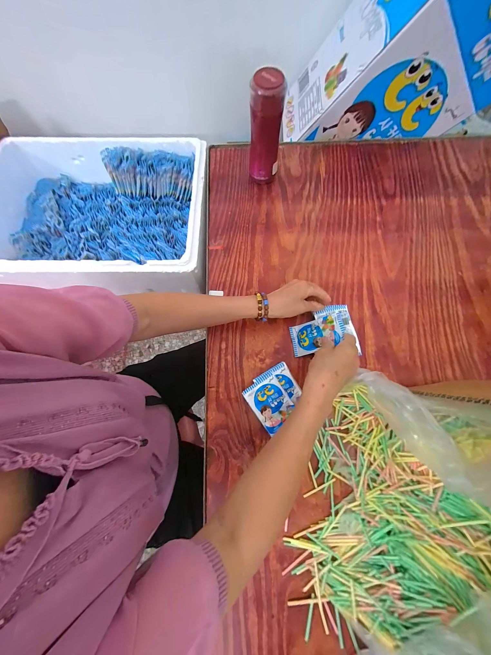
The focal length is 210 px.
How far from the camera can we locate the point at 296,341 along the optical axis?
438 mm

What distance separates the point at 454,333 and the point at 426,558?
396 mm

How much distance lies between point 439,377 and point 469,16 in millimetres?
659

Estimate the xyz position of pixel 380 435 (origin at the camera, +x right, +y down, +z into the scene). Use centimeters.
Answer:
(24.0, 19.1, 37.6)

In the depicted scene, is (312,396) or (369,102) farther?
(369,102)

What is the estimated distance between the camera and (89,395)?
0.24m

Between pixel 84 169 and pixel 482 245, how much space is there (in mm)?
1098

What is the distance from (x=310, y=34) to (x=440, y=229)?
23.76 inches

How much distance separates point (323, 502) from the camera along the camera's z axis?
0.37 metres

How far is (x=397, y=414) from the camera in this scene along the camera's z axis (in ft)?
1.06

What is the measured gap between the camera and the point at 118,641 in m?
0.16

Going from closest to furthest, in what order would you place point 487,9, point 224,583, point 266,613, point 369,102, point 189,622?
1. point 189,622
2. point 224,583
3. point 266,613
4. point 487,9
5. point 369,102

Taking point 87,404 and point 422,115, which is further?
point 422,115

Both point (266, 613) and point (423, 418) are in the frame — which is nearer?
point (423, 418)

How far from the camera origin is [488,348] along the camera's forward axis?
0.43m

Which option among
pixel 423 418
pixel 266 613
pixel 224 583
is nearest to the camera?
pixel 224 583

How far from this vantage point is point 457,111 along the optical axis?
1.727 feet

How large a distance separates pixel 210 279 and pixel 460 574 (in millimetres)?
645

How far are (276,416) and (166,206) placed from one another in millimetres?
669

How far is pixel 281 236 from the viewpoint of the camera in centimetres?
51.1

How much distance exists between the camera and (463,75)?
462mm

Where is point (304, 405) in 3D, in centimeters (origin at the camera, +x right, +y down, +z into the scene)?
(8.3, 11.0, 29.9)

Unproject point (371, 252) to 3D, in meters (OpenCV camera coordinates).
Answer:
(0.292, -0.175, 0.494)
